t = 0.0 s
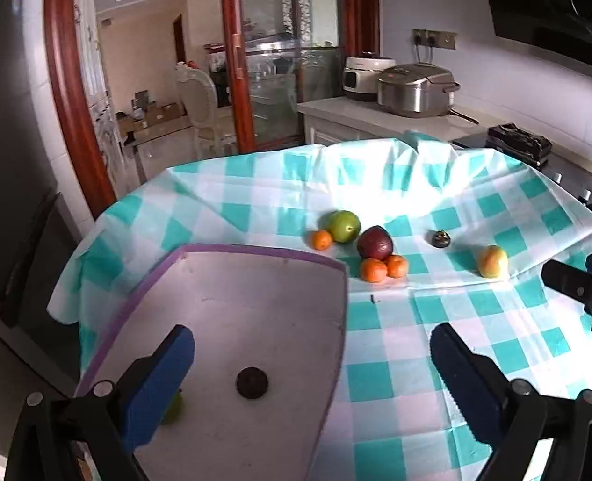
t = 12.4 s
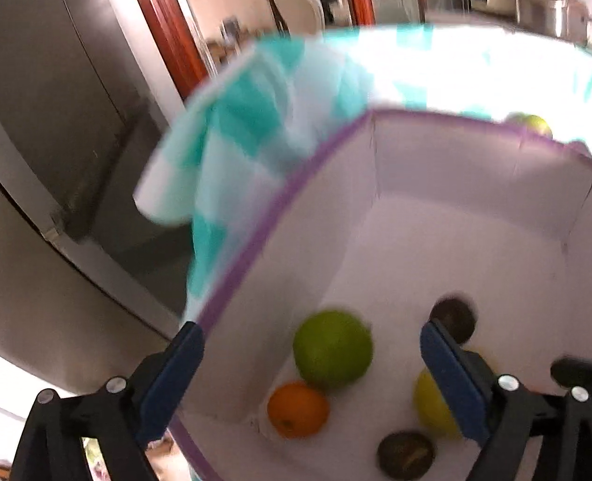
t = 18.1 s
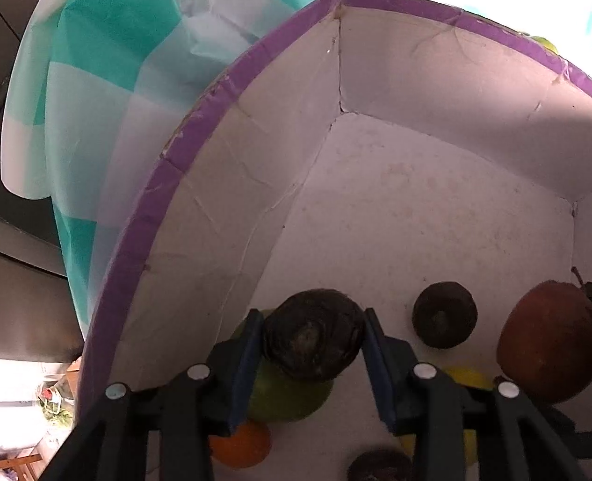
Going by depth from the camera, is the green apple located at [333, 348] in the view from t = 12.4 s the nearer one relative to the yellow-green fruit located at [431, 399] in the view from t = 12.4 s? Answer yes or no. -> no
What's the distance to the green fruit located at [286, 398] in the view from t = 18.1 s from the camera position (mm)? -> 121mm or so.
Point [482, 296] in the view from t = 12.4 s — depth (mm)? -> 220mm or so.
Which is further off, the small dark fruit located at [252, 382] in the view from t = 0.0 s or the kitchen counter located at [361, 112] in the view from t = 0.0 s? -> The kitchen counter is the more distant one.
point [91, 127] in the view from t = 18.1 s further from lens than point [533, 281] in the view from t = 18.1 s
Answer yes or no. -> no
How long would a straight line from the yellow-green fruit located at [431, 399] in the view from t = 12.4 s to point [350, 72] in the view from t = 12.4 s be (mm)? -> Looks like 334mm.
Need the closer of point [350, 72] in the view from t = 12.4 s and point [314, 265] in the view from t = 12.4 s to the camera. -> Point [314, 265] in the view from t = 12.4 s, by the look of it.
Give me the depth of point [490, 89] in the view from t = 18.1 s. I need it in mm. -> It's about 145mm away.
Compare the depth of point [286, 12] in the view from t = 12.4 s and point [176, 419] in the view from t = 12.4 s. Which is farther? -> Farther: point [286, 12] in the view from t = 12.4 s
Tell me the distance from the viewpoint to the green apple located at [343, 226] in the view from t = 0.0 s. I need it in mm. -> 536mm, roughly.
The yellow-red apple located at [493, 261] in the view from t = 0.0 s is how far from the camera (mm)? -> Its depth is about 428mm.
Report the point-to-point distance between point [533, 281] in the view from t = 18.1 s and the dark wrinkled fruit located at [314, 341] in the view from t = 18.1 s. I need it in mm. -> The distance is about 181mm.
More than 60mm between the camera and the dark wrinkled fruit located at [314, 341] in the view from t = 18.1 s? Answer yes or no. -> yes
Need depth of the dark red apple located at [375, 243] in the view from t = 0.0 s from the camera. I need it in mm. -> Its depth is about 484mm.
